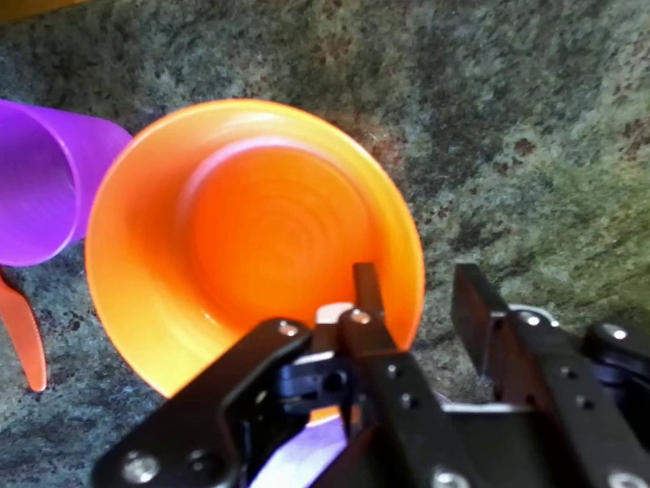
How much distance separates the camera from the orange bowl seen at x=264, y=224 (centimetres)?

20.7 cm

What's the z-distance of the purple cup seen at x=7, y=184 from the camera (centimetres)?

26.8 cm

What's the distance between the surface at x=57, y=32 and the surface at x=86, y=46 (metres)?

0.019 m

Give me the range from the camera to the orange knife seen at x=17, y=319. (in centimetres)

34.3 cm

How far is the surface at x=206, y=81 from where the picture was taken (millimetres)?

286 mm

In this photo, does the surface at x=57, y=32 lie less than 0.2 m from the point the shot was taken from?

no

